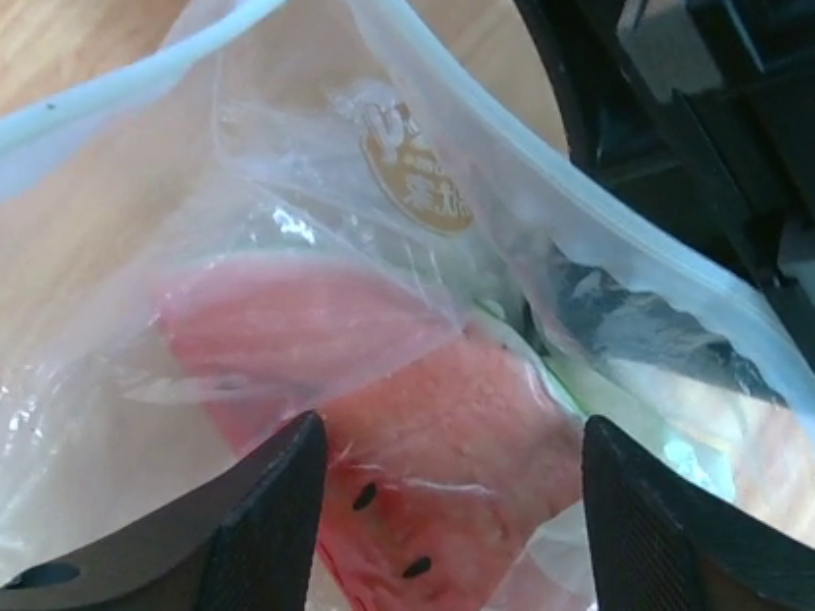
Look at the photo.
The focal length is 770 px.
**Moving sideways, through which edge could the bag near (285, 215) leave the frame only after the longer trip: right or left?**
Right.

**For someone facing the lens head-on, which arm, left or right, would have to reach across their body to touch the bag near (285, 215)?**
Left.

